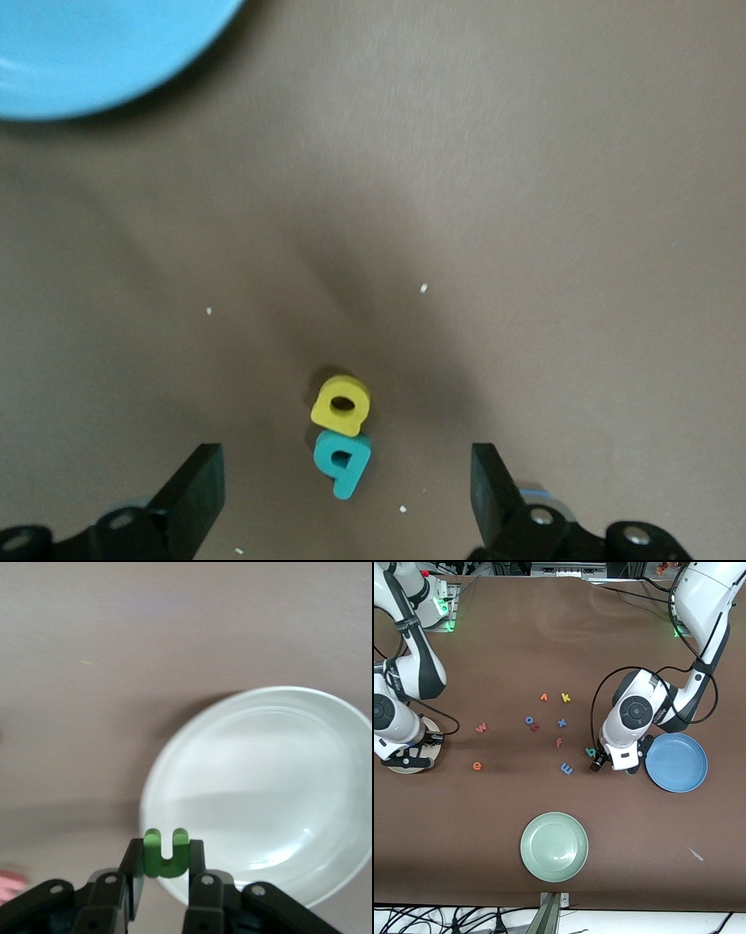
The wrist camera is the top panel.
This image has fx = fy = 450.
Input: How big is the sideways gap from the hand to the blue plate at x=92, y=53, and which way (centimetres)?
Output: left 9.7 centimetres
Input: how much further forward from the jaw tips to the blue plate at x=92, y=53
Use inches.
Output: 0.7 inches
